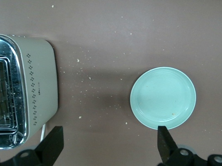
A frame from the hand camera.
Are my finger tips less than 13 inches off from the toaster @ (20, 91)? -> Yes.
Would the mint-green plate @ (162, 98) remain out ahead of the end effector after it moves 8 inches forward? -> Yes.
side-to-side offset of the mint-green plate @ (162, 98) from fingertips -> 5.5 inches right.
